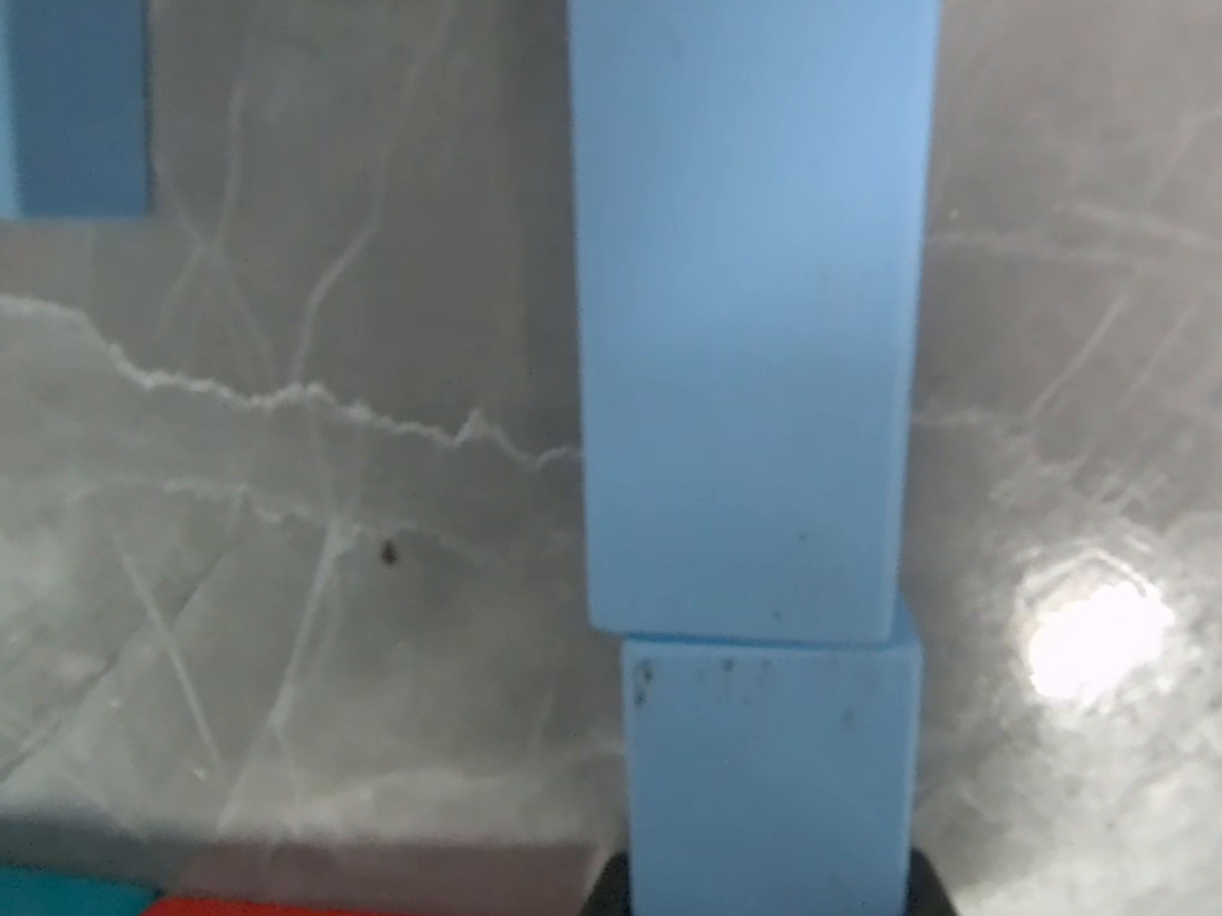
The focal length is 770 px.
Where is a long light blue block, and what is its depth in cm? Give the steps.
Location: (767, 735)
Opposite edges: (633, 887), (905, 878)
Span in pixels = sqrt((905 - 633)^2 + (887 - 878)^2) = 272 px
True span ≈ 2.8 cm
Depth = focal length * true span / span in pixels = 770 * 2.8 / 272 = 7.9 cm
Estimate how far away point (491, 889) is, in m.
0.100
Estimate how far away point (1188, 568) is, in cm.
8.2
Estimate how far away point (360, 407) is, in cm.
8.4
